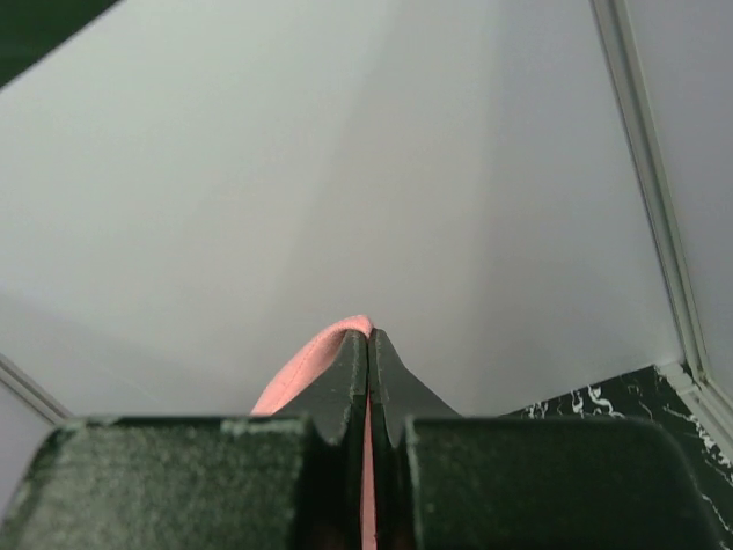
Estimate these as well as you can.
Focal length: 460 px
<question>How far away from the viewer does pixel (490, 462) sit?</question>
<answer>3.2 centimeters</answer>
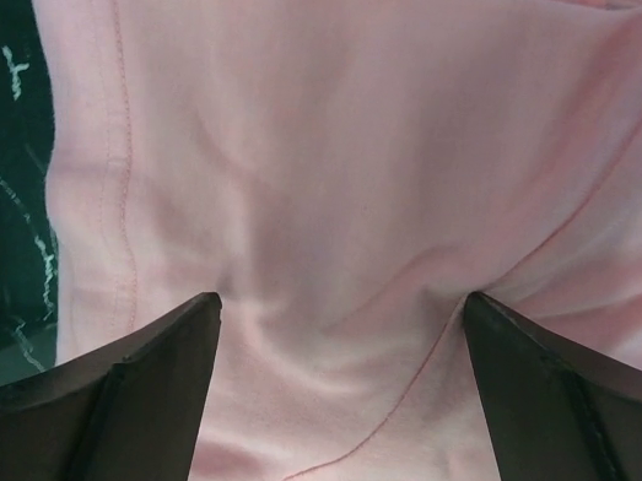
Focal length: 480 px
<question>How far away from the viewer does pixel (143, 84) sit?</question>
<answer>14.3 centimeters</answer>
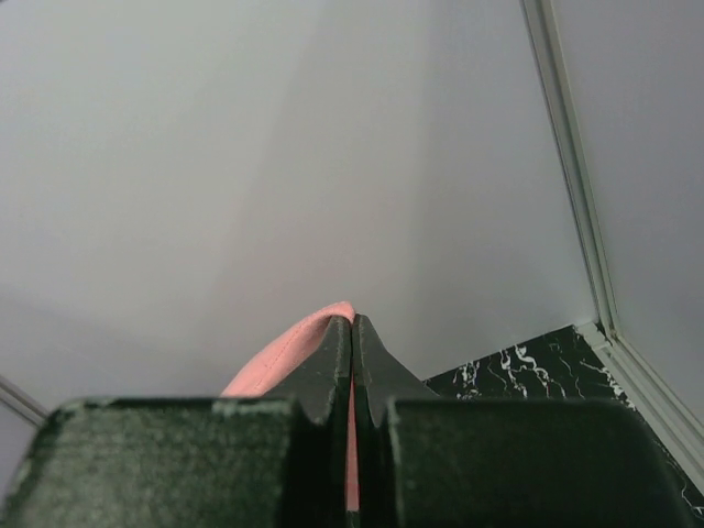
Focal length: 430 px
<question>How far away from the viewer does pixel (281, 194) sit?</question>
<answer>71.9 centimeters</answer>
